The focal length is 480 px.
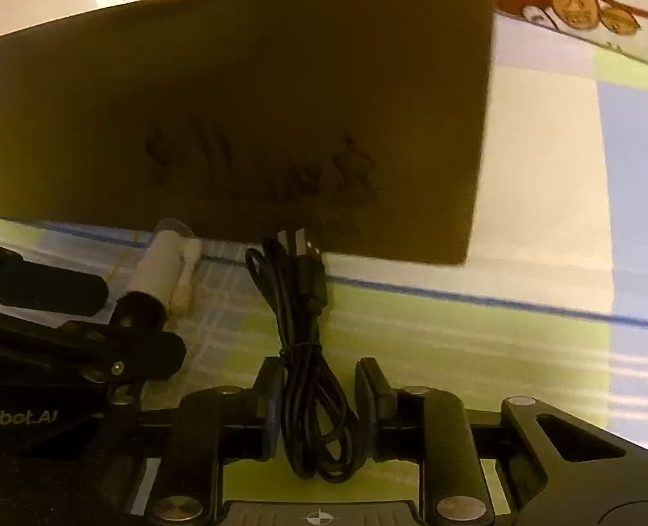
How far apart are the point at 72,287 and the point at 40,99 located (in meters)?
0.077

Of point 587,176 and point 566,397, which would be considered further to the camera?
point 587,176

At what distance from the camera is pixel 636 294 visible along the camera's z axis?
0.171 metres

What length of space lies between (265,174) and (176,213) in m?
0.053

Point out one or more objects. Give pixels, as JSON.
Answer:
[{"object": "coiled black cable", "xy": [317, 375]}]

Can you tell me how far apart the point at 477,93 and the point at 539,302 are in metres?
0.095

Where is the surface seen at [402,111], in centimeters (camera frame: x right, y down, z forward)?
(2.2, -4.2, 13.0)

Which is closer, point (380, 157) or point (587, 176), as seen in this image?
point (380, 157)

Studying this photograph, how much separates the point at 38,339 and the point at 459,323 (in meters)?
0.143

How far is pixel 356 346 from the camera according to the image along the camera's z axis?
0.586ft

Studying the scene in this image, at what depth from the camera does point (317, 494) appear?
0.434 feet

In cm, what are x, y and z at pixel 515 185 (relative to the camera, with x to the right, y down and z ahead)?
(9.1, -3.6, 21.4)

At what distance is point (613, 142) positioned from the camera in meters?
0.222

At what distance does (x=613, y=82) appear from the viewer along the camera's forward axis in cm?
25.4

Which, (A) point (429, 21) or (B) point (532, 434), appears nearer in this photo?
(B) point (532, 434)

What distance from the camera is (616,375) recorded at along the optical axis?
15.4 cm

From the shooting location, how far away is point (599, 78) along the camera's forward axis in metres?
0.258

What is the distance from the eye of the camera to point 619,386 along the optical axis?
151 mm
